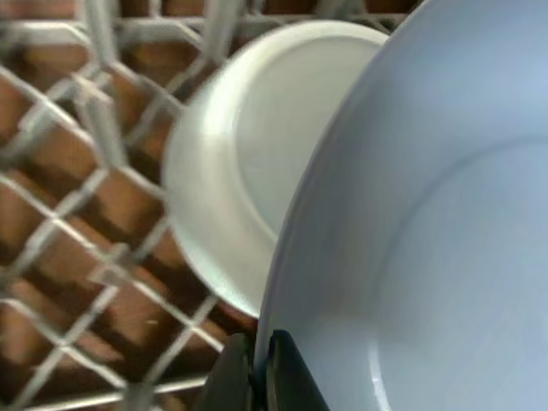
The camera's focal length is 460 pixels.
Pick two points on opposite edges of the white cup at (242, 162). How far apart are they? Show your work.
Real span ≈ 9.7 cm
Opposite edges: (192, 270), (309, 21)
Apparent span = √((309 − 192)² + (270 − 21)²) = 275 px
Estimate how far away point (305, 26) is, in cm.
15.5
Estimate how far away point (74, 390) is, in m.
0.198
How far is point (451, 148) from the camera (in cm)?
12.0
